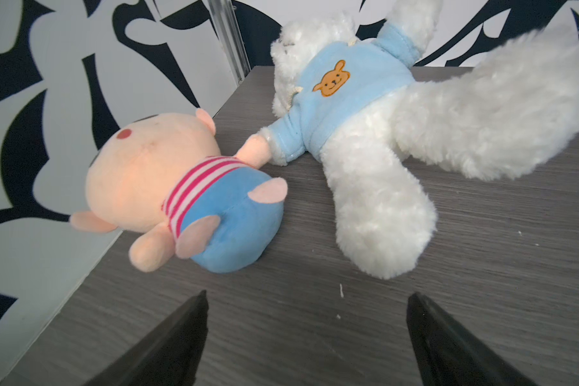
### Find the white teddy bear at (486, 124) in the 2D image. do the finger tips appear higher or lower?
Lower.

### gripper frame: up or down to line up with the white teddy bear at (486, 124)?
Up.

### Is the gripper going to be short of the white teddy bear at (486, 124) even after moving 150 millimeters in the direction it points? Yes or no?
No.

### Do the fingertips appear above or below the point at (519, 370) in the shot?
Above.

